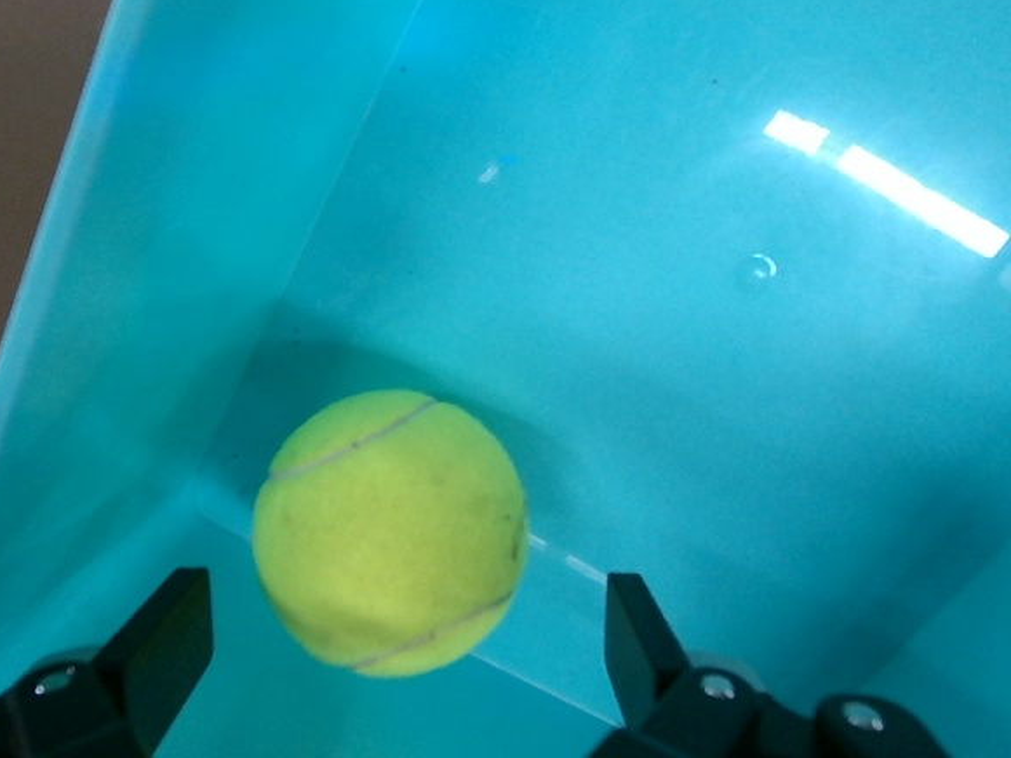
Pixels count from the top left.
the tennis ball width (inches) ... 2.5
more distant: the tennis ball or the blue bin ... blue bin
